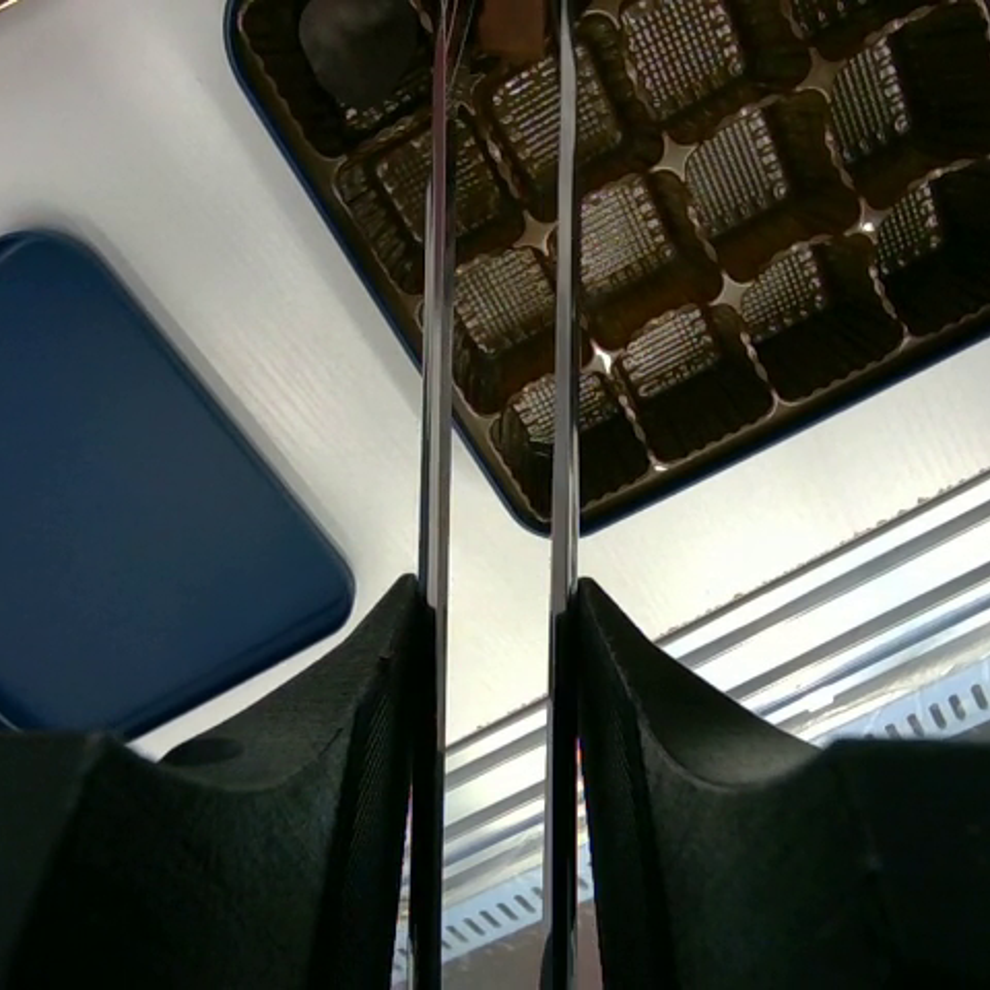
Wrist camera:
Q: The matte navy lid would fall on which page of a book spread, left or right, if the image is printed as-is?
A: left
Q: If this photo were printed and then turned round through a full circle, which side would the matte navy lid be on, right or left?
A: left
Q: Suppose the gridded tray located at x=821, y=207 moved straight down the image without any sideways drift. Would it end up in the right half of the frame?
A: yes
